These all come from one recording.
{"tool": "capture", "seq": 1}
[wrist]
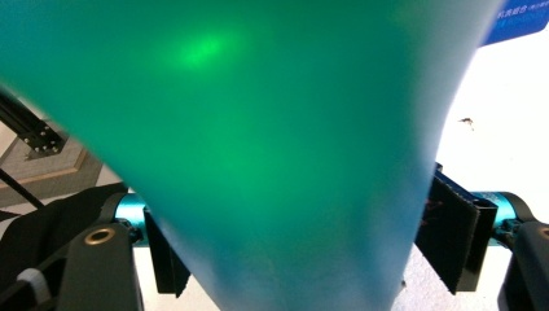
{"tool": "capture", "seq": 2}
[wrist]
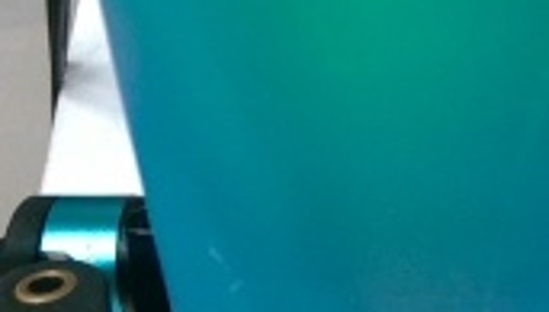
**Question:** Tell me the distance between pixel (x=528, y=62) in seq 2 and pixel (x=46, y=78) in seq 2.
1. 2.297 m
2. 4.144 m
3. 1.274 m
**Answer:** 3

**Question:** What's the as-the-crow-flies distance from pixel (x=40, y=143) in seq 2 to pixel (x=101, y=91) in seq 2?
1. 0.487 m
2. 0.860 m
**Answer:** 2

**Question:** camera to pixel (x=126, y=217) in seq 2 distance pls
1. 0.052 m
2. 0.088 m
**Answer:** 2

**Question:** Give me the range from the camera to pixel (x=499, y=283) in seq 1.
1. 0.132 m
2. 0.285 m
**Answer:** 1

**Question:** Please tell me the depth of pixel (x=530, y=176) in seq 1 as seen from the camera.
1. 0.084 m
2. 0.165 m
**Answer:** 2

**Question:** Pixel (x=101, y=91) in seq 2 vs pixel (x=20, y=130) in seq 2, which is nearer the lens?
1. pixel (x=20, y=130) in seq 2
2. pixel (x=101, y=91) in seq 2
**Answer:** 2

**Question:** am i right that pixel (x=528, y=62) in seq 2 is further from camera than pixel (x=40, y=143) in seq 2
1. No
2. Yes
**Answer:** 1

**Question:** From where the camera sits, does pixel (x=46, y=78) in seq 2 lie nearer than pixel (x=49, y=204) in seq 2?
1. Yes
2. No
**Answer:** 2

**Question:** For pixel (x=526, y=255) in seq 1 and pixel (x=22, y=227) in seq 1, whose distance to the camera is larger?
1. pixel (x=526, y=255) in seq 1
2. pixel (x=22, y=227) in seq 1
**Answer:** 2

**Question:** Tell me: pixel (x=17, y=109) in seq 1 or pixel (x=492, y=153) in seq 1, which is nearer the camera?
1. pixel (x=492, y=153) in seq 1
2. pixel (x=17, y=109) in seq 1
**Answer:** 1

